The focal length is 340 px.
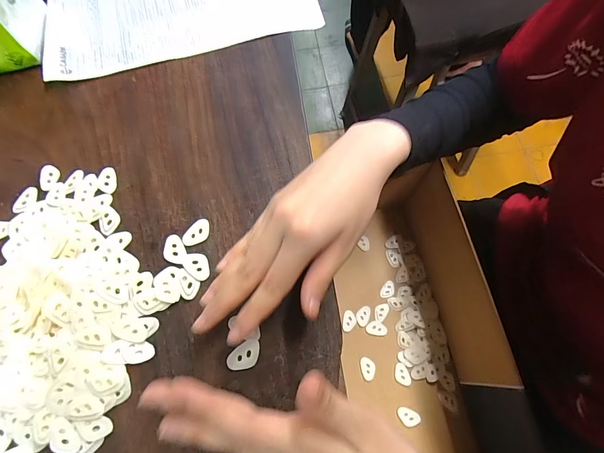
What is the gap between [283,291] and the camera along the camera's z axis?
223 mm

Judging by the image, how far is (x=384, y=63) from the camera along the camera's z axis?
1.230 metres

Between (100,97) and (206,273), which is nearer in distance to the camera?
(206,273)

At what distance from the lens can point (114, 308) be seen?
0.262 meters

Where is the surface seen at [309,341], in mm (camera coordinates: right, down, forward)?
(5, 86, 254)

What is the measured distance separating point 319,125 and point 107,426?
1152 millimetres

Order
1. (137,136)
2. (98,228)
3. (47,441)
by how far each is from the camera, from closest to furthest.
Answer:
(47,441)
(98,228)
(137,136)

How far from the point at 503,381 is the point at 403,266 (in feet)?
0.550

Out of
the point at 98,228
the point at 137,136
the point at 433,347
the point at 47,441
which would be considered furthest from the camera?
the point at 433,347

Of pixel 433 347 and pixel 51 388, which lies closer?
pixel 51 388

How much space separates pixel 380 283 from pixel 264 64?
0.300 m

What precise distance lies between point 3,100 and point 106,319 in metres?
0.268

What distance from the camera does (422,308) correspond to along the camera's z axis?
438mm

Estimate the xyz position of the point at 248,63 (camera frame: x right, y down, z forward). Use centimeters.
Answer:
(-5.5, -16.9, 35.4)

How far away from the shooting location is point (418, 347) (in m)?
0.421

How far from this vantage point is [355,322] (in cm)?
43.8

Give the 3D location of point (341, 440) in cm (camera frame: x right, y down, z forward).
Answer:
(2.1, 11.3, 18.0)

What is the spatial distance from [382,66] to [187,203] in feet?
3.819

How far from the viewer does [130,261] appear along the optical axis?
280 millimetres

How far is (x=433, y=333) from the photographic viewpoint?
426 mm

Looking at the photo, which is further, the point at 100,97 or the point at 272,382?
the point at 100,97

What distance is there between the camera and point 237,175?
306 millimetres

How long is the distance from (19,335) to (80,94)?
9.24 inches
